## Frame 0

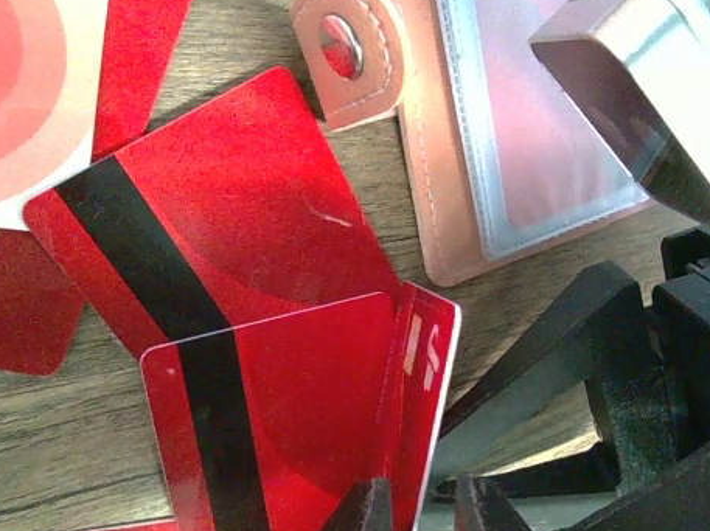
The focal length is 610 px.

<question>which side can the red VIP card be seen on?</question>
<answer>left</answer>
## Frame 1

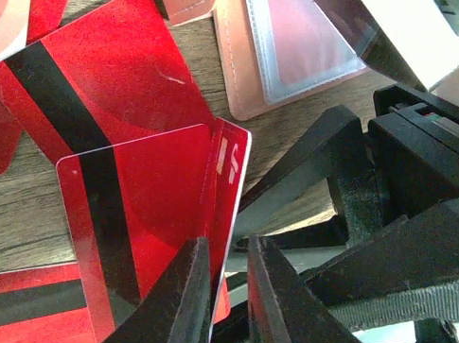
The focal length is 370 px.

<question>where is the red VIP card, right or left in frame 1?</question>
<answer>left</answer>
